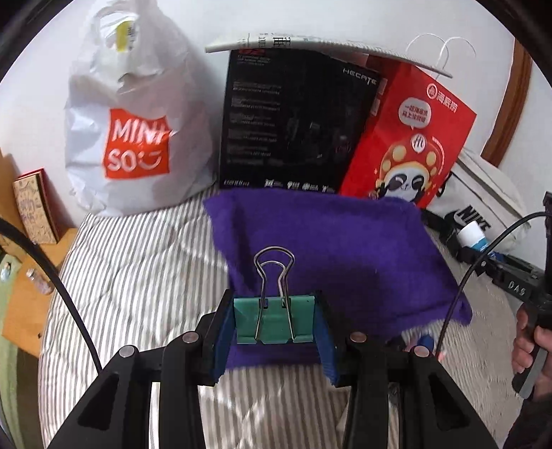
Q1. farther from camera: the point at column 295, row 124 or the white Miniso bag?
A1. Looks like the point at column 295, row 124.

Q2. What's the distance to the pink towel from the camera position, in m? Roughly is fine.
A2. I don't see a pink towel.

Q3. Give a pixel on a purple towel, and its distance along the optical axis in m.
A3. column 348, row 249, 0.30 meters

